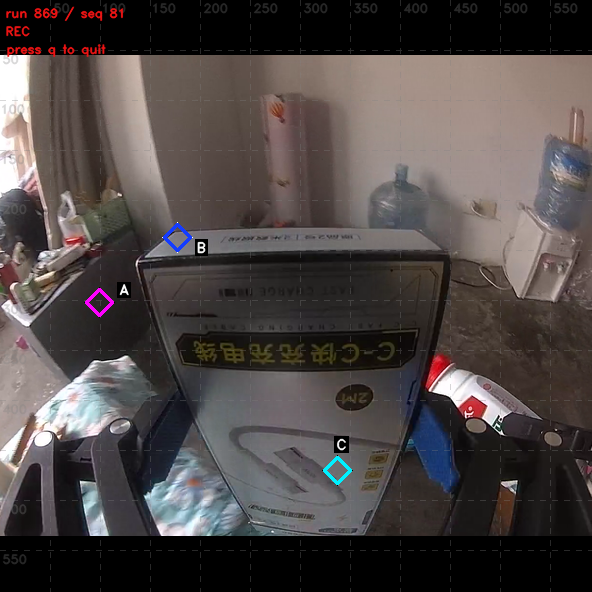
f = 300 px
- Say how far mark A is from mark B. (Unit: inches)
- approximately 41.6 inches
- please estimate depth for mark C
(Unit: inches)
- approximately 4.3 inches
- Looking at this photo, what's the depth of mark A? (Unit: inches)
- approximately 35.4 inches
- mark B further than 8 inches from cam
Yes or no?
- no
